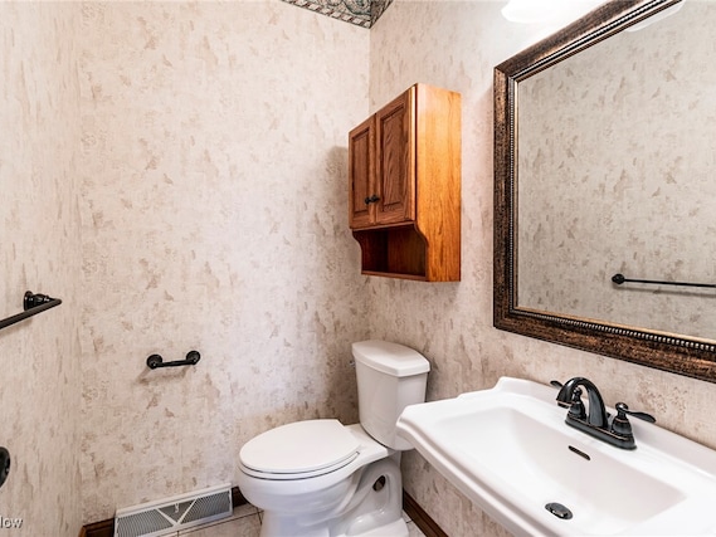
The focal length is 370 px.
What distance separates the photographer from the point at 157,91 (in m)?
1.62

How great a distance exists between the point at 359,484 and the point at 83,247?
60.2 inches

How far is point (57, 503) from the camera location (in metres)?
1.16

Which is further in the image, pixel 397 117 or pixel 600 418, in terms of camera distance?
pixel 397 117

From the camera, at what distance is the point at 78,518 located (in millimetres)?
1479

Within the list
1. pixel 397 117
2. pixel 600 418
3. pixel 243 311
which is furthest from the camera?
pixel 243 311

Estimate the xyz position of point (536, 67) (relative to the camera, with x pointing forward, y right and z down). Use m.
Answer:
(1.10, 0.53, -0.60)

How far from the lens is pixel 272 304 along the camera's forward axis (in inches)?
72.9

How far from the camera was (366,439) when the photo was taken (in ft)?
5.29

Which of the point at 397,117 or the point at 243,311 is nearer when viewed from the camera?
the point at 397,117

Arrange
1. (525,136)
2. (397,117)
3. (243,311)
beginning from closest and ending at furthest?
(525,136)
(397,117)
(243,311)

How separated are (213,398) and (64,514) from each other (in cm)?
62

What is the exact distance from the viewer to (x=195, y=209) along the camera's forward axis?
169cm

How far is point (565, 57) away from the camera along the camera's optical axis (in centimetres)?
103

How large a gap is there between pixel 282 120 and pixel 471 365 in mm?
1456

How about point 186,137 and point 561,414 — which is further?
point 186,137

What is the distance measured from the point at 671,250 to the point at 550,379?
0.47 meters

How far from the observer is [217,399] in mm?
1739

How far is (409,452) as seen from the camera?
1.72m

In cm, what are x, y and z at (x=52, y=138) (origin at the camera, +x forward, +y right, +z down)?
(112, -94, -40)

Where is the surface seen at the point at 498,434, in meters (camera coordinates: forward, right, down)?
(1.04, 0.40, 0.47)

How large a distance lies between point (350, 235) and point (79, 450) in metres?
1.54

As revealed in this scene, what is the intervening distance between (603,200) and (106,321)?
1853 mm
